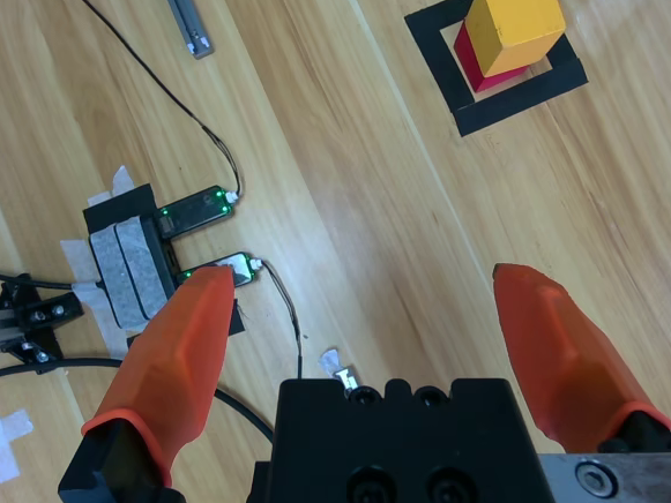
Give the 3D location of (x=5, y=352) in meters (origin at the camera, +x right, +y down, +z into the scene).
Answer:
(-0.233, 0.071, 0.320)

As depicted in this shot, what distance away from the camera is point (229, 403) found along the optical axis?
33.1cm

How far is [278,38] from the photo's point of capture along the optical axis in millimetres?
345

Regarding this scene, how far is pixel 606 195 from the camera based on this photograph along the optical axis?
1.060 ft

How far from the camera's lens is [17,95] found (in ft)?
1.17

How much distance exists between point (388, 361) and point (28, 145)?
1.056 feet

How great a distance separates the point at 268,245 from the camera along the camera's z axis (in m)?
0.34

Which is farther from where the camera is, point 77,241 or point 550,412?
point 77,241

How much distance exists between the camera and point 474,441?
2.78 inches

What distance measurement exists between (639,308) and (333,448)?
331 millimetres

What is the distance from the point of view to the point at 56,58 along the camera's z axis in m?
0.35

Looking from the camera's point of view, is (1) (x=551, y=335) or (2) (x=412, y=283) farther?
(2) (x=412, y=283)

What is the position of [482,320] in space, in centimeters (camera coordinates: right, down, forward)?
(10.7, 5.0, 32.5)

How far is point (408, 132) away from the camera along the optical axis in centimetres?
33.5

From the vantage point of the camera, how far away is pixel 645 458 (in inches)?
2.89

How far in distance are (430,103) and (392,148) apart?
0.145ft

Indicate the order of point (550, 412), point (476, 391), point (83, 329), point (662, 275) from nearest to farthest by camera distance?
point (476, 391) < point (550, 412) < point (662, 275) < point (83, 329)

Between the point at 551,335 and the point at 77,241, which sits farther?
the point at 77,241

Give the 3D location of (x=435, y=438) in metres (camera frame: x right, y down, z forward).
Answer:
(0.016, 0.030, 0.071)

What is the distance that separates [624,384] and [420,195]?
25.2 cm

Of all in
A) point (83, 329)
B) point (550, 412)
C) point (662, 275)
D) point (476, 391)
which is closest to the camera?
point (476, 391)

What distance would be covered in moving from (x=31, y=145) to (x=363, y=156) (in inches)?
10.11
